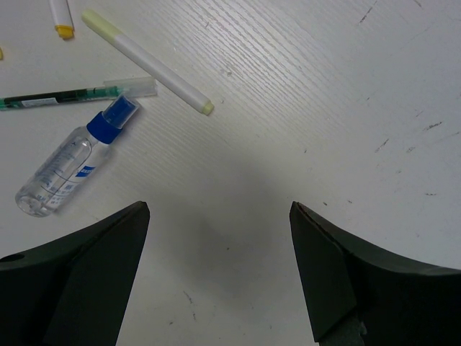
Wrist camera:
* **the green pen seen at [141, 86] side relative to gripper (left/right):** Left
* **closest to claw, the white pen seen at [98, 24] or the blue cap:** The blue cap
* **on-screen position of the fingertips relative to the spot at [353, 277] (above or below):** Above
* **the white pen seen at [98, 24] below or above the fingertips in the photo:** Above
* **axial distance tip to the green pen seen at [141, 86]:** 12.3 cm
